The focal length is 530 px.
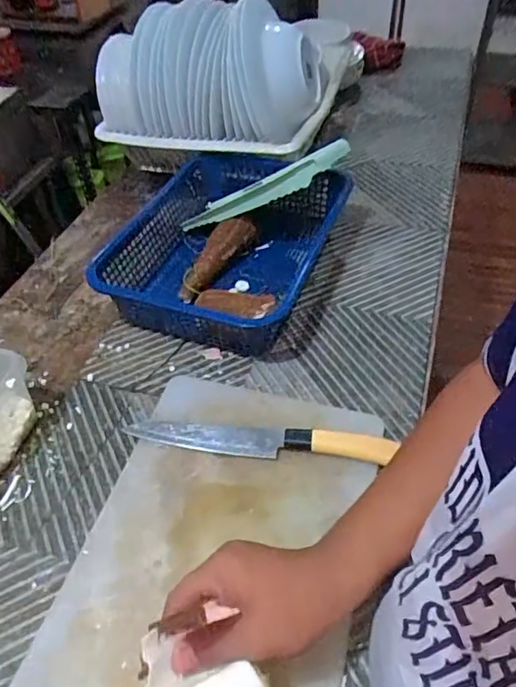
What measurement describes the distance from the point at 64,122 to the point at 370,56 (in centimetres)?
93.8

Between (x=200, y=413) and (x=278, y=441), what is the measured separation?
98mm

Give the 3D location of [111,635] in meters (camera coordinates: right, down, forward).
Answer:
(-0.121, 0.242, 0.440)

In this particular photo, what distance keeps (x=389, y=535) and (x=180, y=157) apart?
0.686 metres

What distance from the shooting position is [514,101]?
245.9 centimetres

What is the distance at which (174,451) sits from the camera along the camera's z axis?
55.7cm

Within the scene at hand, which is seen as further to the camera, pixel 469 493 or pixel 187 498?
pixel 187 498

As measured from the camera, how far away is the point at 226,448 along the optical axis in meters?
0.553

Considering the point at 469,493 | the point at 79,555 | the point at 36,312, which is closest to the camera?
the point at 469,493

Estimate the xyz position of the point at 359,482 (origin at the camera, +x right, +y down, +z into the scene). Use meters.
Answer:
(0.100, 0.136, 0.519)

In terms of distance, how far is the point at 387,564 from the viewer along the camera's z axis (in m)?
0.371

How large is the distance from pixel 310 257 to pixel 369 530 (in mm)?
479

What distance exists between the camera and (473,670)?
0.265 m

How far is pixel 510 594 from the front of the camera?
0.784ft

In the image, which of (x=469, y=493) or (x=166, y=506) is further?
(x=166, y=506)

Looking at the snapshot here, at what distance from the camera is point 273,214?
30.32 inches

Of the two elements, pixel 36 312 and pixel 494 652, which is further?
pixel 36 312

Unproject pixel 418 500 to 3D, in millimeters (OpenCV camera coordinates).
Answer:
(119, 117, 396)

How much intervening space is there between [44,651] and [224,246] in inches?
20.14

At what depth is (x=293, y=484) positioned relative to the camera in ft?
1.717

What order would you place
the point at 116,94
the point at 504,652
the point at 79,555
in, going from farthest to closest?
the point at 116,94 → the point at 79,555 → the point at 504,652

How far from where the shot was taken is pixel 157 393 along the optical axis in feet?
2.039

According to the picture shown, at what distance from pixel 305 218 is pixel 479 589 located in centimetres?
62.4
